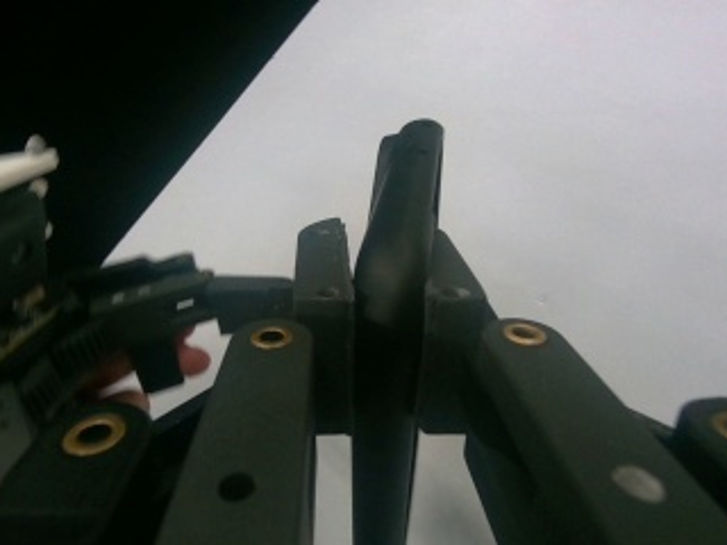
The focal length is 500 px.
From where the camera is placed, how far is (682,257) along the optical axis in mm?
231

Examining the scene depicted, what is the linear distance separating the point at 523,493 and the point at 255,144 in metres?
0.438

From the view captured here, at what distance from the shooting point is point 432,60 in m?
0.391

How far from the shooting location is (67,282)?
0.191 metres

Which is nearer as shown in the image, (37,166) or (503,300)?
(37,166)

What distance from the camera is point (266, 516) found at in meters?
0.044

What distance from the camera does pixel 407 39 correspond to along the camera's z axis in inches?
16.50

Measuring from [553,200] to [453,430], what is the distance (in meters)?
0.219

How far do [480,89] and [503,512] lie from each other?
12.91 inches

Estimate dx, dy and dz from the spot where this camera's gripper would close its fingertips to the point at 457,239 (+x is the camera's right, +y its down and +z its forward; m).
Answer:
(0.053, -0.026, 0.183)

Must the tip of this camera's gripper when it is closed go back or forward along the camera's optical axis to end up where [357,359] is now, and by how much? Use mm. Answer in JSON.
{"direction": "back", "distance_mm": 28}

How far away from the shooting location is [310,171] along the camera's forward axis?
0.399 m

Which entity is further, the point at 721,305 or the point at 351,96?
the point at 351,96

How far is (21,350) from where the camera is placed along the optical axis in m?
0.157

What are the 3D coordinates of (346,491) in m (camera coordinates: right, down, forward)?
(-0.009, 0.112, 0.252)

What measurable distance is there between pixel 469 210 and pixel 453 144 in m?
0.059

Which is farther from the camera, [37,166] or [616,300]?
[616,300]

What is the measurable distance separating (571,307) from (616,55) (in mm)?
169

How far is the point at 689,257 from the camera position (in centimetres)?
23.0

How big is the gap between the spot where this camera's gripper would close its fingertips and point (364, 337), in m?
0.030

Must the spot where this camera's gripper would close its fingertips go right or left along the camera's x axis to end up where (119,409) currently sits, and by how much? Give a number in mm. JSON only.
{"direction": "left", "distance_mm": 33}

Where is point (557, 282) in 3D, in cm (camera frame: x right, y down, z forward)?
(9.7, 0.5, 25.3)

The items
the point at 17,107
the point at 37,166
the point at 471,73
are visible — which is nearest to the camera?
the point at 37,166

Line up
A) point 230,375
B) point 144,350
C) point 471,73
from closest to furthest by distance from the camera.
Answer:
1. point 230,375
2. point 144,350
3. point 471,73

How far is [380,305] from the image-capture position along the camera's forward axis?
0.082 m

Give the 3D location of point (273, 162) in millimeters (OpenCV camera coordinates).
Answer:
(-79, -97, 430)

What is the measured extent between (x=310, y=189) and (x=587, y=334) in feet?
0.757
